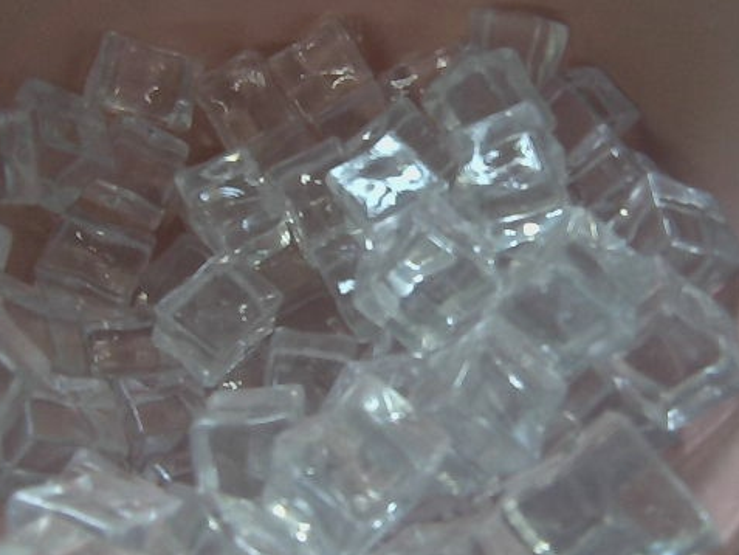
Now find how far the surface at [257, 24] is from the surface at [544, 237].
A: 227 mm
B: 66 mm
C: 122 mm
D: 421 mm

C: 122 mm

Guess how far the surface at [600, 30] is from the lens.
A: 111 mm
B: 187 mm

B: 187 mm

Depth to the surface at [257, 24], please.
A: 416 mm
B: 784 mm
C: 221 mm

C: 221 mm

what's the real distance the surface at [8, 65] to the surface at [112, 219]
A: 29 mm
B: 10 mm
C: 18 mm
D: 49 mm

D: 49 mm

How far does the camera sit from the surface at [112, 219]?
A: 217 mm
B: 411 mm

A: 217 mm

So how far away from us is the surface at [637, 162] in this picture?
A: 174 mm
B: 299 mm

A: 174 mm

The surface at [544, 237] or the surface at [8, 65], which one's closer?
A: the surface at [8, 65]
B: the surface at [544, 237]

B: the surface at [544, 237]

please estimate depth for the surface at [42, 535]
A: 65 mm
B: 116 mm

B: 116 mm

